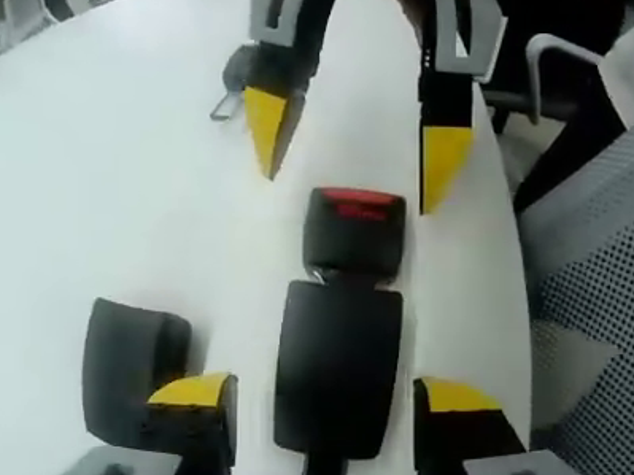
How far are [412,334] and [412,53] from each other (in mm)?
255

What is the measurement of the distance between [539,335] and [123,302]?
24.5 centimetres

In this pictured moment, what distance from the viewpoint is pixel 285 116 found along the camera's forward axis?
0.483 feet

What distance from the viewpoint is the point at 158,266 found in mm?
186

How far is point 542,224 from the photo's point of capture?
0.173 metres

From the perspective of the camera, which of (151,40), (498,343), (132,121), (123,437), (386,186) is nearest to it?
(123,437)

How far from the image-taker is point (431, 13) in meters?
0.105

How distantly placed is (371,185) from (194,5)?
394 millimetres

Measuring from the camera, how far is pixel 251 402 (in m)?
0.149

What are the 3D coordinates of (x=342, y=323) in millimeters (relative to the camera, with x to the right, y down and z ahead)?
(11, 36, 139)

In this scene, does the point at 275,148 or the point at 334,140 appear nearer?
the point at 275,148

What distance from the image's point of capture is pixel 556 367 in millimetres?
142

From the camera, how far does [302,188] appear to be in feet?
0.677

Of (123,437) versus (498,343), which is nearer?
(123,437)

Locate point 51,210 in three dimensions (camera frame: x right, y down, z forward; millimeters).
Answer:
(-215, -18, 211)

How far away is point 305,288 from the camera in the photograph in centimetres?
14.6

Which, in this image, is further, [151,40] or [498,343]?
[151,40]

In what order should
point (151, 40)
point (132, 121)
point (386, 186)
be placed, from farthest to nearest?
1. point (151, 40)
2. point (132, 121)
3. point (386, 186)

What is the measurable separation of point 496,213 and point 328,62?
19.2 cm

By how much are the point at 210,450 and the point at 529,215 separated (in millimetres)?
210

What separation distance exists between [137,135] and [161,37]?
0.607 feet

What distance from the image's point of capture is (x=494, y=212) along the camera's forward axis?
193 millimetres

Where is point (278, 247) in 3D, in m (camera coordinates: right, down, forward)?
(-0.021, 0.005, 0.189)
